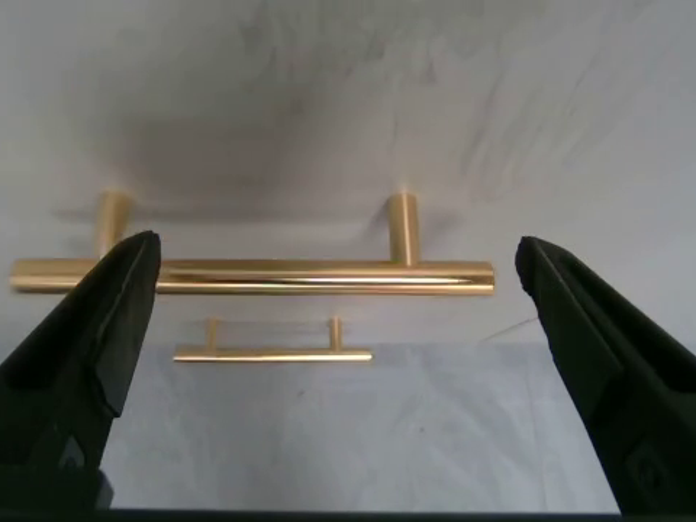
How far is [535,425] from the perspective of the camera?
1.621 feet

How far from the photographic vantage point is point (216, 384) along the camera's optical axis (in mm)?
467

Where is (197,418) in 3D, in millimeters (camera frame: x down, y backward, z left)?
(156, -458, 149)

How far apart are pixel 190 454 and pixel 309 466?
11.6cm

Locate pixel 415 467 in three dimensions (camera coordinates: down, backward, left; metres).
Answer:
(0.201, -0.468, -0.065)

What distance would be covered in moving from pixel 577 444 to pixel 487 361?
118 mm

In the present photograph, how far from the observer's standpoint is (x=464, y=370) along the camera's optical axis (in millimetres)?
500

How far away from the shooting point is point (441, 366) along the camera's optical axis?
0.498 m

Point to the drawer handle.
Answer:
[251, 273]

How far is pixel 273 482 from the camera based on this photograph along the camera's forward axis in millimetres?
450

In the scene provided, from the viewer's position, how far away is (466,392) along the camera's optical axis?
49.5 centimetres

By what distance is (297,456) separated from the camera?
45.9 cm

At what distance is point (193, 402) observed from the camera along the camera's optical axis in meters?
0.461

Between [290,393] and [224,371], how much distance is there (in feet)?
0.233

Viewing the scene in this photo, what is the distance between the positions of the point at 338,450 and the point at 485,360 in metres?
0.176
